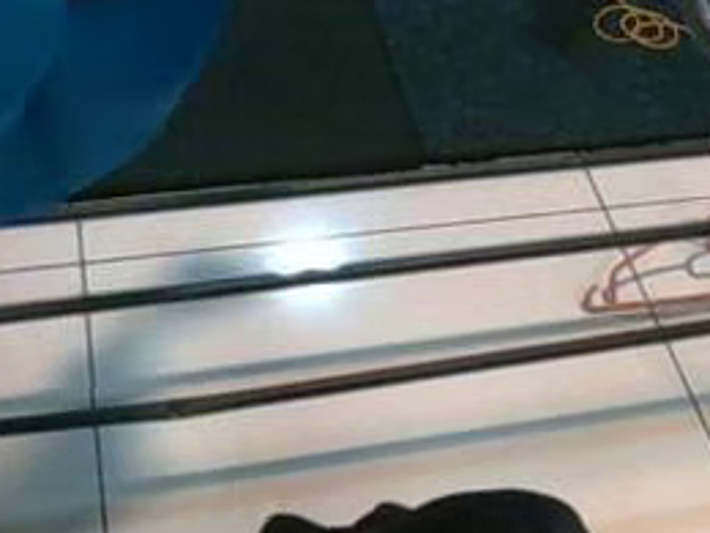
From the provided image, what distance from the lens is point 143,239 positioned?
3.572 ft

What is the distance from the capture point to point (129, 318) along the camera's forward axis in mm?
1015

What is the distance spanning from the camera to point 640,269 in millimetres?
1099

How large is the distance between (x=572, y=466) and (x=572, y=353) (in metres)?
0.097

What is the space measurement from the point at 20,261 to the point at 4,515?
266 millimetres

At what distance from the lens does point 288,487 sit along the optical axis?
907 millimetres

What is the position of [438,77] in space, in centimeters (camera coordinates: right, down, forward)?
(9.6, -20.8, 126.6)

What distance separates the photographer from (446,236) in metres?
1.117

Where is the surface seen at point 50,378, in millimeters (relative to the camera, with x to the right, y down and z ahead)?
(-255, 97, 965)

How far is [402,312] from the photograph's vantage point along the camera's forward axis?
1.045m

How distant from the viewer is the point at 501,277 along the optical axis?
42.69 inches

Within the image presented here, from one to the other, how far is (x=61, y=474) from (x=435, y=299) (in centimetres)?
37.2

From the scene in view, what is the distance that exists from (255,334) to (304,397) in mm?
135

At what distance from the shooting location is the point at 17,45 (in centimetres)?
42.5

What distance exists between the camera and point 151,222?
43.45 inches

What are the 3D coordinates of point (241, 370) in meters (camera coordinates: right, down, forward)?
(-0.097, 0.093, 0.987)
